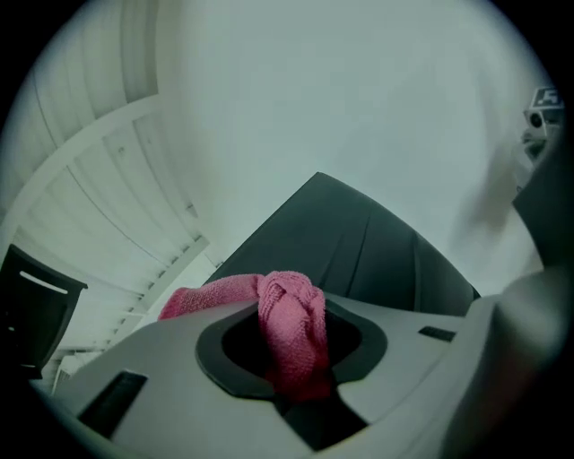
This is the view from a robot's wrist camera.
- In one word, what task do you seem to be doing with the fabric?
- Knotting
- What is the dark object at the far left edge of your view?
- It looks like the back of a black chair.
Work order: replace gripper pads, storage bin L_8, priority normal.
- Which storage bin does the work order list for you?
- The work order lists storage bin L_8.
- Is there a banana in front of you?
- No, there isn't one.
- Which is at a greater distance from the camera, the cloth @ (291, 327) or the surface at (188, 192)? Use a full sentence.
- Of the cloth @ (291, 327) and the surface at (188, 192), the more remote from the camera is the surface at (188, 192).
